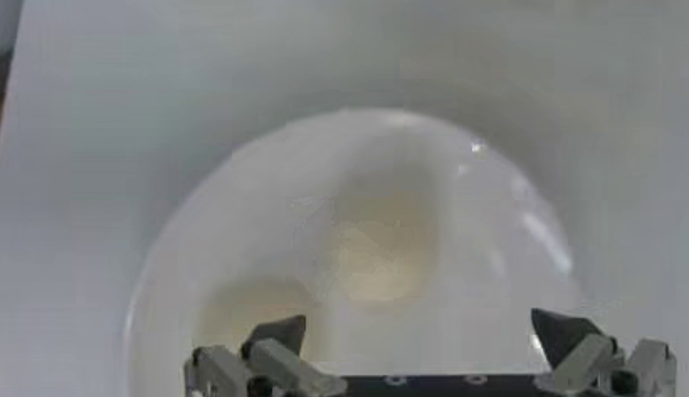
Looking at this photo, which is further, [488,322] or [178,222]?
[488,322]

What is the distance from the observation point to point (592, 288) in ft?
1.40

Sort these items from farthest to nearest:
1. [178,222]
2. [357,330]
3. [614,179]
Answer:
[614,179]
[357,330]
[178,222]

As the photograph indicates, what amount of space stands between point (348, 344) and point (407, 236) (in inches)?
3.34

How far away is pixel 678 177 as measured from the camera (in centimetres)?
43.6

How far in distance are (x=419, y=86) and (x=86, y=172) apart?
0.732 ft

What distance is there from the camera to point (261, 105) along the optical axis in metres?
0.37

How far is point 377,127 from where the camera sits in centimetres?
36.5

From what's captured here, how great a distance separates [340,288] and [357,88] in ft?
0.45

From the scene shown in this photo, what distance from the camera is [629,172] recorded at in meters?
0.43

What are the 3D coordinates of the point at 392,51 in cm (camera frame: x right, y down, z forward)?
(3.4, -10.3, 38.7)

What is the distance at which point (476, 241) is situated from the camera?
39.7 centimetres

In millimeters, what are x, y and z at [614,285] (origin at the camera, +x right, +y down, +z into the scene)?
(219, 70, 429)

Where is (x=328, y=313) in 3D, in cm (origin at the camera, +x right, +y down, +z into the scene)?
(-1.0, 7.9, 38.2)

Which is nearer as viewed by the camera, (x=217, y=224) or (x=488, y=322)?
(x=217, y=224)

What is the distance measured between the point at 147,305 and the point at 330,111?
0.552ft

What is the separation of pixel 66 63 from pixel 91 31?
24 millimetres

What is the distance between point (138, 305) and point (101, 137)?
0.10 meters

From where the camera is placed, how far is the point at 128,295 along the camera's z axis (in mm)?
361

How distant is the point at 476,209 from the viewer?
0.39 m

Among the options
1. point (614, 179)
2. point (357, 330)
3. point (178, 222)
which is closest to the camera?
point (178, 222)

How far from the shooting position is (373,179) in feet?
1.24
